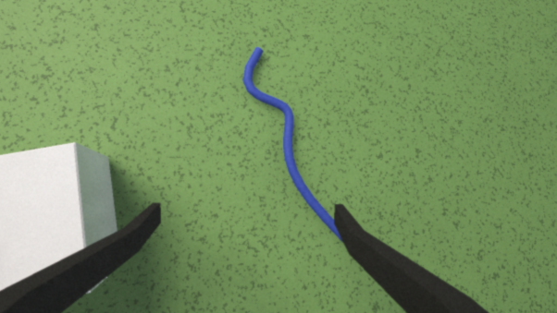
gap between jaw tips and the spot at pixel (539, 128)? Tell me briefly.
11.3 inches.
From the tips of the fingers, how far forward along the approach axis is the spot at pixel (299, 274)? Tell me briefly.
Approximately 1.9 inches.
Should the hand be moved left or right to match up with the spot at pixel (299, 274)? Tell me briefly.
Looks like right.
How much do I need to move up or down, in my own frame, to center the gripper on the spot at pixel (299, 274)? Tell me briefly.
Approximately 2.5 inches down.
